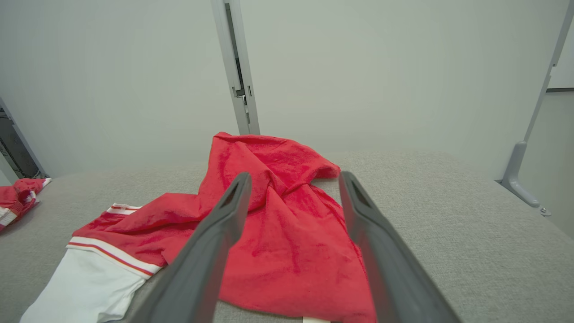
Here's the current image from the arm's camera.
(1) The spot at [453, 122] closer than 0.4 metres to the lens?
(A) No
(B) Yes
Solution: A
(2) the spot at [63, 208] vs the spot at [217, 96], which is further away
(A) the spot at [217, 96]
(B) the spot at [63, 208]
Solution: A
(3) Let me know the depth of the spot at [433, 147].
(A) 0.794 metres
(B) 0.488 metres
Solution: A
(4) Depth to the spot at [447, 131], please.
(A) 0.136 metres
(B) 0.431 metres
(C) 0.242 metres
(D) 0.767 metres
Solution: D
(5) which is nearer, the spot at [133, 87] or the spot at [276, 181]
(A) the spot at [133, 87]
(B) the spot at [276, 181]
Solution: B
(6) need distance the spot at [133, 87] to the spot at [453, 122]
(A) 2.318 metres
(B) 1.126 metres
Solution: B
